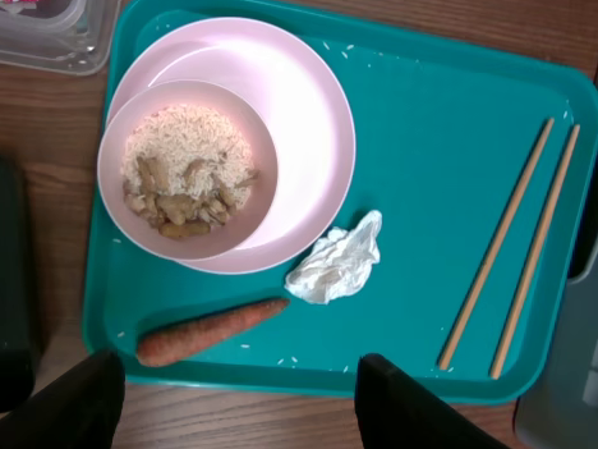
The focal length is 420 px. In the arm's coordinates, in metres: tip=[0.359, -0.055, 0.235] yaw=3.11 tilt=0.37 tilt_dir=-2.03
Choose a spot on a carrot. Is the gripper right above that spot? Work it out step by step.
Carrot: pixel (168, 344)
Going straight down, the gripper lands at: (193, 232)
Error right in the picture ≈ -0.020 m
Error up in the picture ≈ -0.089 m
Picture right, in the arm's axes = (cos(yaw), sin(yaw)) = (cos(3.11), sin(3.11)) = (-1.000, 0.032)
Picture up, in the arm's axes = (-sin(yaw), cos(yaw)) = (-0.032, -1.000)
Move = error right × picture right + error up × picture up = -0.020 × (-1.000, 0.032) + (-0.089) × (-0.032, -1.000) = (0.023, 0.088) m
Target = tip + move = (0.359, -0.055) + (0.023, 0.088) = (0.382, 0.033) m
Length of the move = √(0.023² + 0.088²) = 0.091 m
Lined up (within 0.02 m)? 0.091 ≥ 0.02, so no
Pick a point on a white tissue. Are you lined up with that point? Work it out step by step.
White tissue: pixel (330, 276)
Going straight down, the gripper lands at: (193, 232)
Error right in the picture ≈ 0.107 m
Error up in the picture ≈ -0.038 m
Picture right, in the arm's axes = (cos(yaw), sin(yaw)) = (cos(3.11), sin(3.11)) = (-1.000, 0.032)
Picture up, in the arm's axes = (-sin(yaw), cos(yaw)) = (-0.032, -1.000)
Move = error right × picture right + error up × picture up = 0.107 × (-1.000, 0.032) + (-0.038) × (-0.032, -1.000) = (-0.106, 0.041) m
Target = tip + move = (0.359, -0.055) + (-0.106, 0.041) = (0.253, -0.014) m
Length of the move = √((-0.106)² + 0.041²) = 0.114 m
Lined up (within 0.02 m)? 0.114 ≥ 0.02, so no
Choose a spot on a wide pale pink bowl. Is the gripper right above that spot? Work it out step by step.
Wide pale pink bowl: pixel (193, 92)
Going straight down, the gripper lands at: (193, 232)
Error right in the picture ≈ -0.001 m
Error up in the picture ≈ 0.098 m
Picture right, in the arm's axes = (cos(yaw), sin(yaw)) = (cos(3.11), sin(3.11)) = (-1.000, 0.032)
Picture up, in the arm's axes = (-sin(yaw), cos(yaw)) = (-0.032, -1.000)
Move = error right × picture right + error up × picture up = -0.001 × (-1.000, 0.032) + 0.098 × (-0.032, -1.000) = (-0.002, -0.098) m
Target = tip + move = (0.359, -0.055) + (-0.002, -0.098) = (0.357, -0.153) m
Length of the move = √((-0.002)² + (-0.098)²) = 0.098 m
Lined up (within 0.02 m)? 0.098 ≥ 0.02, so no
